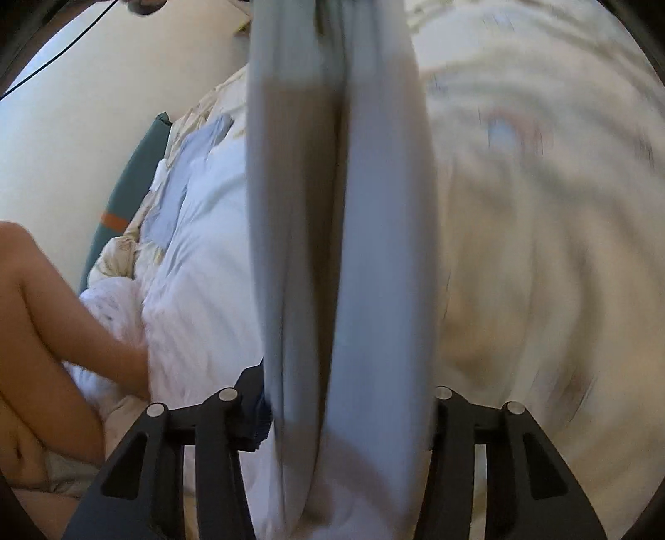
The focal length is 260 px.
### Estimate depth: pixel [409, 221].
2.2 in

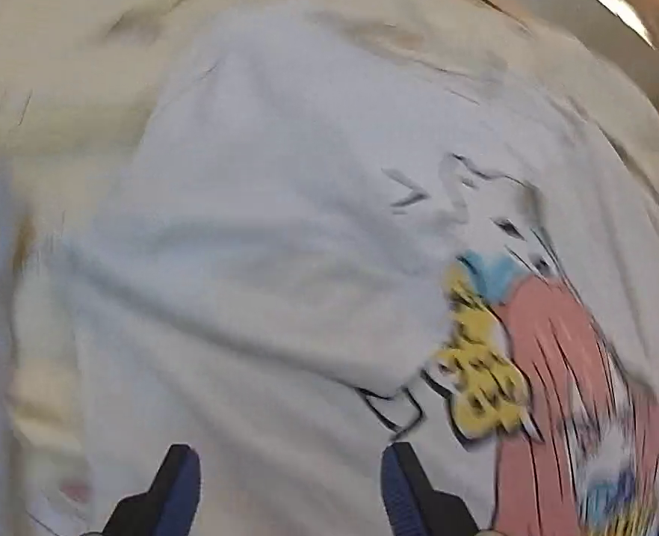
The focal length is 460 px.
### Estimate depth: pixel [181, 84].
10.7 in

